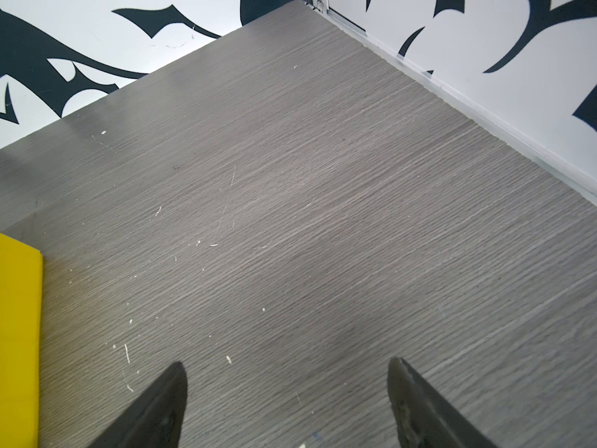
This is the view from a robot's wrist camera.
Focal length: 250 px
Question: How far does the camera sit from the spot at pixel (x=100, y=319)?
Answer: Approximately 22 cm.

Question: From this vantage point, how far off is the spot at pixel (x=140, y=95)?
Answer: The depth is 40 cm.

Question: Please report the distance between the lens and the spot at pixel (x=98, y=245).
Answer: Maybe 26 cm.

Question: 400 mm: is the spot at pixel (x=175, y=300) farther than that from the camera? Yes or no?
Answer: No

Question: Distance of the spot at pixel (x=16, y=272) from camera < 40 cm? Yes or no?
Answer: Yes

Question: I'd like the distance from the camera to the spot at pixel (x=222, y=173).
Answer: Looks like 28 cm.

